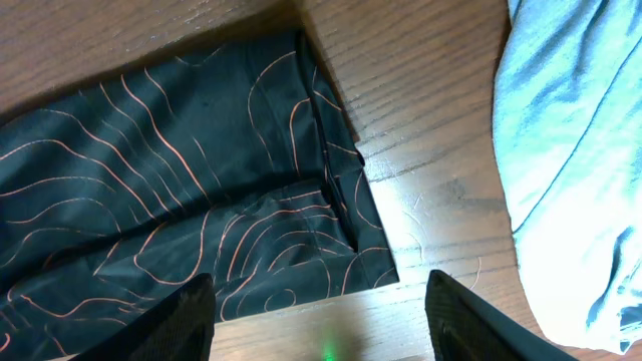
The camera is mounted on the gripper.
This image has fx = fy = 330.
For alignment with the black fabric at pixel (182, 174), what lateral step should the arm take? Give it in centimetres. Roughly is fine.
My estimate is 7 cm to the left.
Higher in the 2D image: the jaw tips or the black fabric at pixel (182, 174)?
In the 2D image, the black fabric at pixel (182, 174) appears higher than the jaw tips.
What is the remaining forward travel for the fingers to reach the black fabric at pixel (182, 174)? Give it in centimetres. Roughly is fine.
Roughly 9 cm.
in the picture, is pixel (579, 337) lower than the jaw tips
Yes.
